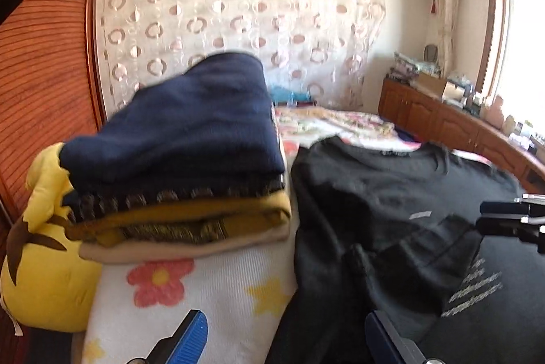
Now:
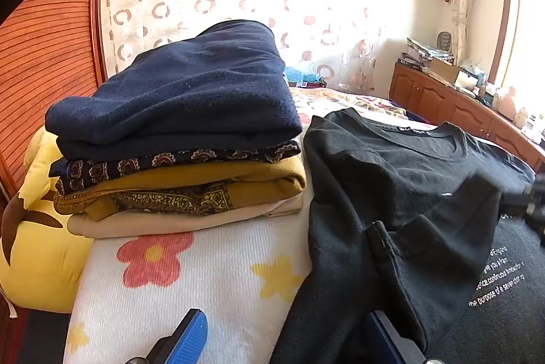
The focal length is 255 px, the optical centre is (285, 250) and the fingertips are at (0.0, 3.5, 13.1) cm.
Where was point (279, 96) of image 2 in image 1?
[266, 141]
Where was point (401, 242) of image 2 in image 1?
[377, 263]
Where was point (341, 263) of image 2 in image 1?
[322, 282]
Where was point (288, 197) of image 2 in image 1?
[276, 227]
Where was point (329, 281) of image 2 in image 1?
[312, 298]
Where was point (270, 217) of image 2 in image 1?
[260, 245]
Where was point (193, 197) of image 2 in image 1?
[193, 228]
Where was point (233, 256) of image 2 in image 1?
[229, 279]
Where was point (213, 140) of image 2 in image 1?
[210, 180]
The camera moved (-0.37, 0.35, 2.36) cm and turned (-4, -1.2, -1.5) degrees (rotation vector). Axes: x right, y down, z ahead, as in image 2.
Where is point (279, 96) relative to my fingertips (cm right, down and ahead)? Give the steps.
In image 1: (266, 141)
Lens distortion: too large to triangulate
Estimated depth ≈ 11.3 cm
Right of the camera ≈ -0.3 cm
Down from the camera ≈ -7.9 cm
Offset = (right, down, depth) - fingertips = (-0.3, -7.9, 11.3) - (0.0, 3.5, 13.1) = (-0.3, -11.4, -1.8) cm
Would the fingertips close on that exact spot? no
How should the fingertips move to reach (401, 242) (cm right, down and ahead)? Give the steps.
In image 1: (377, 263)
Lens distortion: too large to triangulate
Estimated depth ≈ 14.1 cm
Right of the camera ≈ 6.9 cm
Down from the camera ≈ -0.5 cm
Offset = (right, down, depth) - fingertips = (6.9, -0.5, 14.1) - (0.0, 3.5, 13.1) = (6.9, -4.0, 1.0) cm
Would the fingertips close on that exact spot? no
